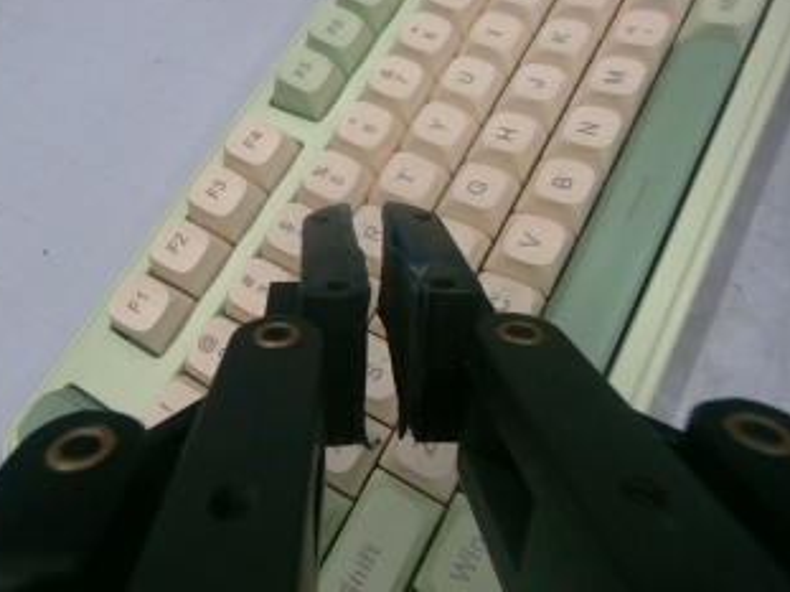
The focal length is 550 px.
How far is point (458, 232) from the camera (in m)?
0.14
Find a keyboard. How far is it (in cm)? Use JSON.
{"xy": [537, 107], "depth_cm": 15.4}
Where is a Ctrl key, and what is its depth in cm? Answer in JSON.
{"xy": [377, 550], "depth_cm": 11.7}
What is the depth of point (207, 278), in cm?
15.4
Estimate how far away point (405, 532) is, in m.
0.12
